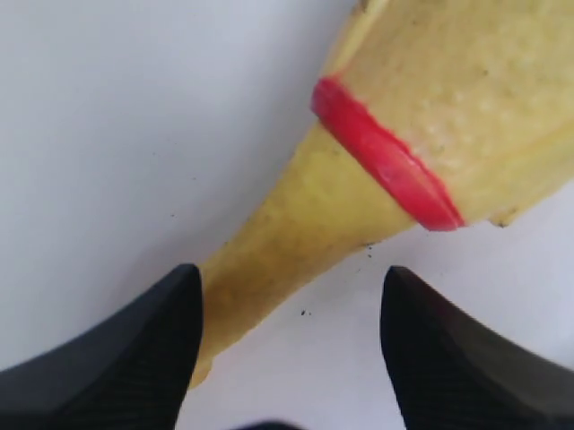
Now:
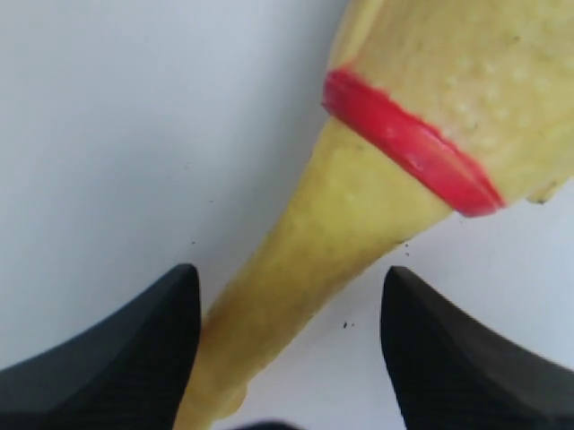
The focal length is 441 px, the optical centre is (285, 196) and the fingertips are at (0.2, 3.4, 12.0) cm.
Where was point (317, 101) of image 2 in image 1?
[306, 103]
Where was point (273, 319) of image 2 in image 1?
[238, 301]
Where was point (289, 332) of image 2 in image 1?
[254, 315]
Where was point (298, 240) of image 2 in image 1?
[271, 231]
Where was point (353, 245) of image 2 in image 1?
[322, 242]
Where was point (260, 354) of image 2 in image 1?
[222, 332]
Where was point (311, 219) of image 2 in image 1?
[286, 213]
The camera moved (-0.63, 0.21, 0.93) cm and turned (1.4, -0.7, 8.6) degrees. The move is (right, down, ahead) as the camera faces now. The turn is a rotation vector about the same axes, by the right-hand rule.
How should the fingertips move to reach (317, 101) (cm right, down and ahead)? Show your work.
Match in image 1: (306, 103)
Lens distortion: small
Without the rotation = (306, 103) rotated by (-1.4, 0.7, -8.6) degrees = (298, 112)
Shift in x = 298 − 317 = -19 px
Pixels from centre = 298 − 285 = 13 px
Depth = (focal length × move right − pixels from centre × move ahead) ÷ shift = (441 × (-0.63) − 13 × 0.93) ÷ (-19) = (-277.83 − 12.09) ÷ (-19) = -289.92 ÷ (-19) = 15.3 cm
Right of the camera = (x − centre x) × depth ÷ focal length = (317 − 285) × 15.3 ÷ 441 = 1.1 cm
Down from the camera = (y − centre y) × depth ÷ focal length = (101 − 196) × 15.3 ÷ 441 = -3.3 cm
Offset = (right, down, depth) − fingertips = (1.1, -3.3, 15.3) − (0.2, 3.4, 12.0) = (0.9, -6.7, 3.3) cm
Is that point where the fingertips would close? no
